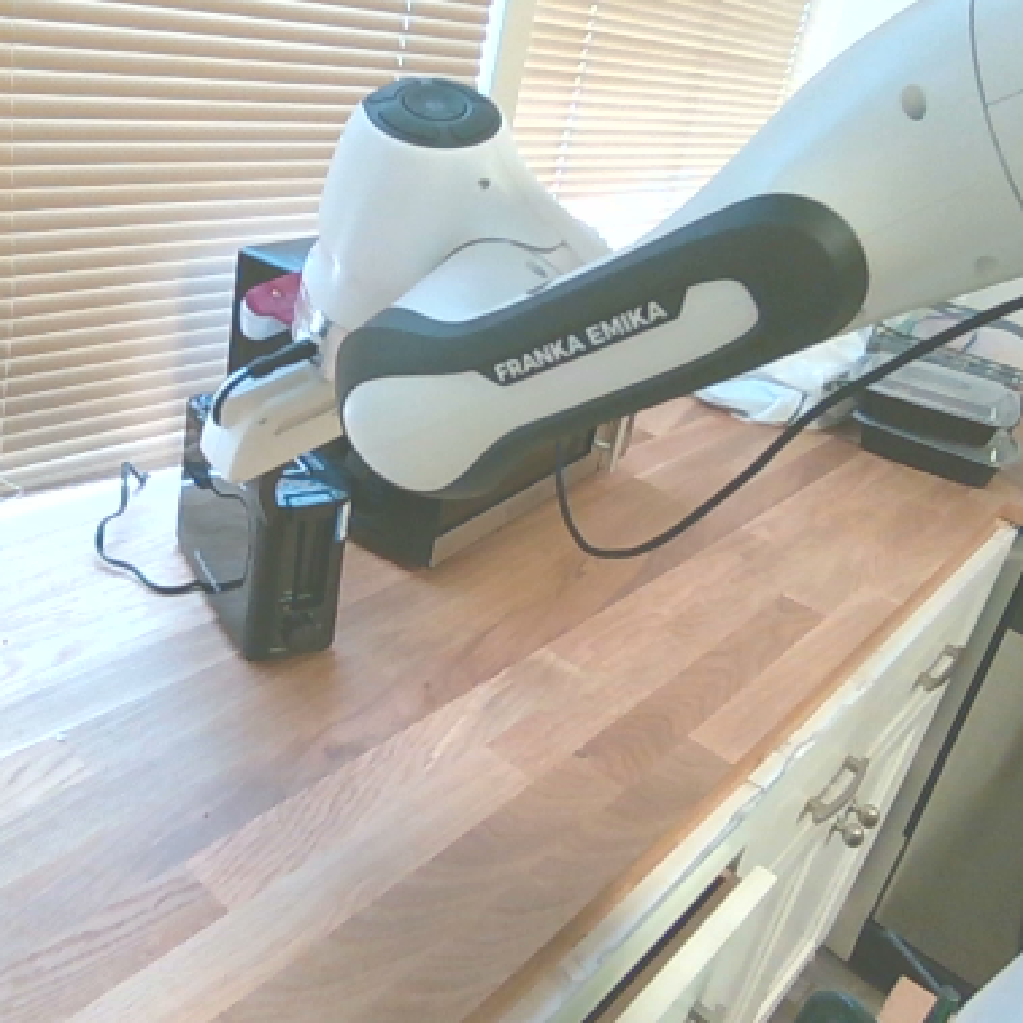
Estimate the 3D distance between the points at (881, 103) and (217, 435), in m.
0.412
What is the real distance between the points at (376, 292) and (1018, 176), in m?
0.314
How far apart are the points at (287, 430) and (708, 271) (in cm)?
33.4
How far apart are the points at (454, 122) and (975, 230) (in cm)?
24.9
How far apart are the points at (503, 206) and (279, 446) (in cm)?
22.5
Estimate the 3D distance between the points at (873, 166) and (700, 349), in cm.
8.6
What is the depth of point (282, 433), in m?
0.667
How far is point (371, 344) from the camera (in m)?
0.498
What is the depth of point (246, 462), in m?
0.668
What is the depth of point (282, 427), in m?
0.664
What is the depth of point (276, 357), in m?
0.628
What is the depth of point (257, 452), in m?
0.666
